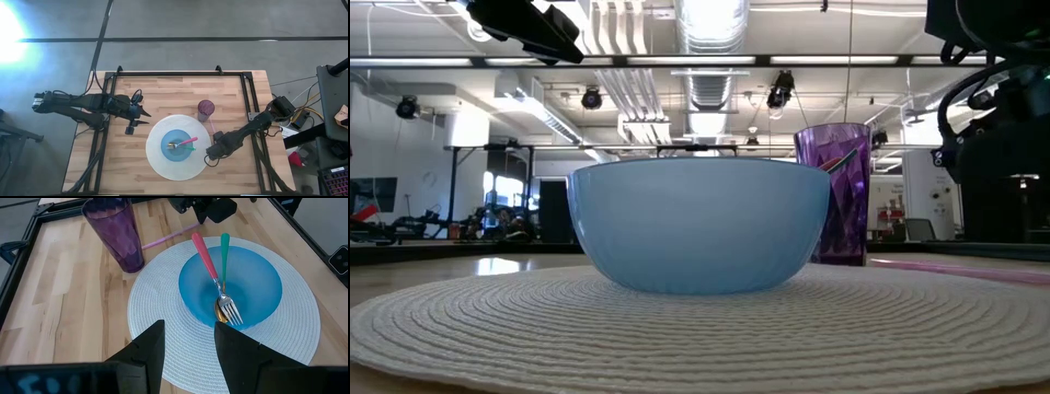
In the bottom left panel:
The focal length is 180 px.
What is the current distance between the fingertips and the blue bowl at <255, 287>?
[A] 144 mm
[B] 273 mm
B
